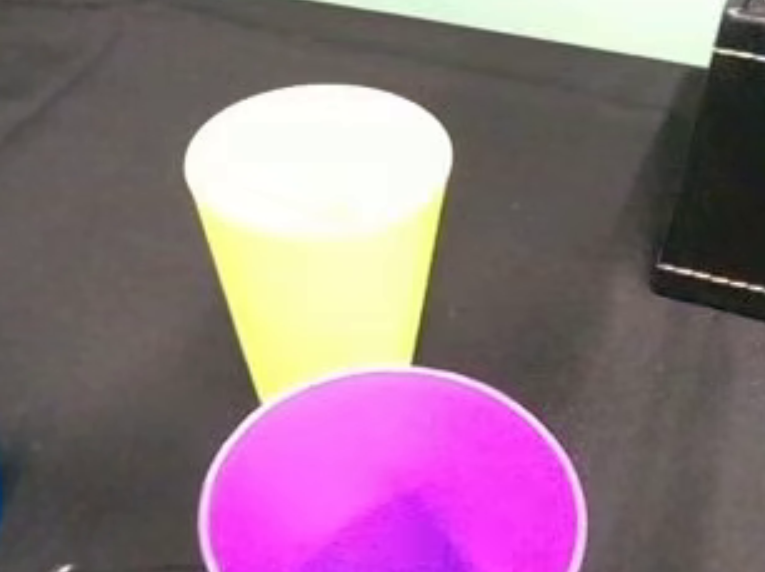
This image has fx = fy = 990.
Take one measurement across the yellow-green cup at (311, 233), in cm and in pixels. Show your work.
True size ≈ 5.6 cm
Edge pixels: (214, 258), (442, 202)
Size in the image = √((442 - 214)² + (258 - 202)²) = 235 px
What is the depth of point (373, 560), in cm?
21.7
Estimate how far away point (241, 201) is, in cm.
26.0
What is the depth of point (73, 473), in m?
0.277
